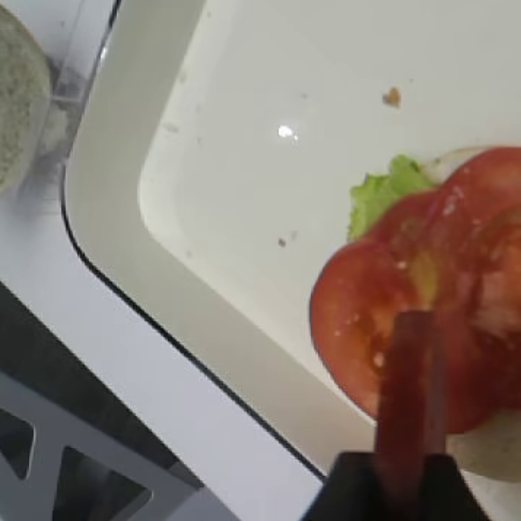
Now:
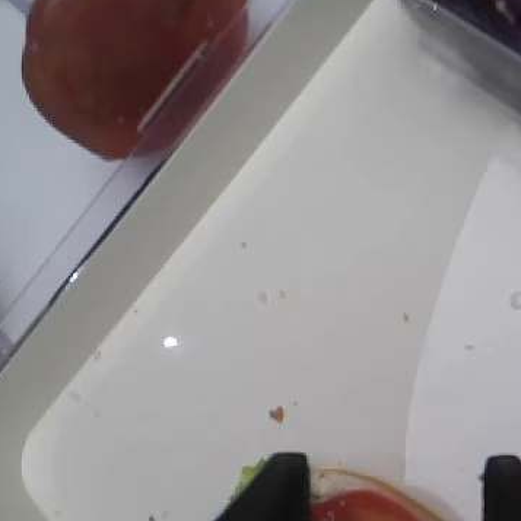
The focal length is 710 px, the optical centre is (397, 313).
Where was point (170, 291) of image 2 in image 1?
out of view
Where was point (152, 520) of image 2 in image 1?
[282, 243]
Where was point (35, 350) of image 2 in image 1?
[114, 80]
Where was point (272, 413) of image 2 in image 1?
[385, 98]
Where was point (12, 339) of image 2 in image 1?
[84, 75]
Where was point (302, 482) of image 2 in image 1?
on the gripper
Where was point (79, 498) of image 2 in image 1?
[205, 236]
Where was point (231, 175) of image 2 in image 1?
out of view
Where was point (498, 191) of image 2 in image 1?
out of view
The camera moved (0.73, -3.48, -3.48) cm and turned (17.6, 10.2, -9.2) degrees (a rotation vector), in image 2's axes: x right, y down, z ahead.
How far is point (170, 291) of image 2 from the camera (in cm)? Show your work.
In image 1: out of view, so can't triangulate
Estimated depth ≈ 27.0 cm
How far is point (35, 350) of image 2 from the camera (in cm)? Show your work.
In image 1: (114, 80)
Lens distortion: small
With the camera's turn undone = (114, 80) rotated by (-17.6, -10.2, 9.2) degrees = (4, 243)
Parallax in y = 243 - 350 = -107 px
Pixels from centre = 243 - 313 = -70 px
Depth = (focal length × move down - pixels from centre × move ahead) / parallax = (710 × (-3.48) - (-70) × (-3.48)) / (-107) = (-2470.8 - 243.6) / (-107) = -2714.4 / (-107) = 25.4 cm
